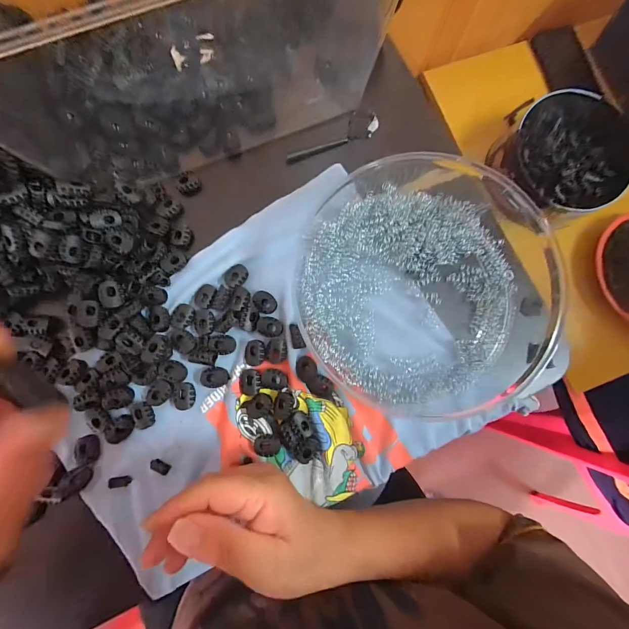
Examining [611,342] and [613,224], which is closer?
[613,224]

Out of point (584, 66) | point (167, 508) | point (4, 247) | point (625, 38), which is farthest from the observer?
point (584, 66)

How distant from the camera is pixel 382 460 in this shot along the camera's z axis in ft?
0.84

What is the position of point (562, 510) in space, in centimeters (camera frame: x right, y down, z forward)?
(71.0, 56.2, 89.1)

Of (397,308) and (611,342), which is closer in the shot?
(397,308)

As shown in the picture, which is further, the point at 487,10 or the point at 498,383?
the point at 487,10

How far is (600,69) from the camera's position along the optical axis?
558 mm

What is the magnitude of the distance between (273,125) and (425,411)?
0.30 metres

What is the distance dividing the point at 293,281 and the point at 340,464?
160 millimetres

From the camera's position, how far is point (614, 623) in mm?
201

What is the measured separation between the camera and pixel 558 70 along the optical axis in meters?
0.62

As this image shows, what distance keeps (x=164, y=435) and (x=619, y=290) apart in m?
0.80

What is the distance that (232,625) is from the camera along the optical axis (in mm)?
247

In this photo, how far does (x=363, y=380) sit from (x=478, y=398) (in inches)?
3.88

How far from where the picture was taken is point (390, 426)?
0.26 metres

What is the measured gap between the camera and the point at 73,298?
0.25 metres

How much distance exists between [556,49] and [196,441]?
3.033ft

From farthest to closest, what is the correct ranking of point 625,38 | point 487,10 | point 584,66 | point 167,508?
1. point 584,66
2. point 625,38
3. point 487,10
4. point 167,508

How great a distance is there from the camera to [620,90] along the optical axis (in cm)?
53.2

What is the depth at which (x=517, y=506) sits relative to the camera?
3.285ft

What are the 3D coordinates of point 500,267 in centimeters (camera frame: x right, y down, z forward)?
(16.2, -4.1, 27.0)

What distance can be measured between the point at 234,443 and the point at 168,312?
4.84 inches

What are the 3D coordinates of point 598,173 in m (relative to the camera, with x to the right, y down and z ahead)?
(0.432, -0.214, 0.472)
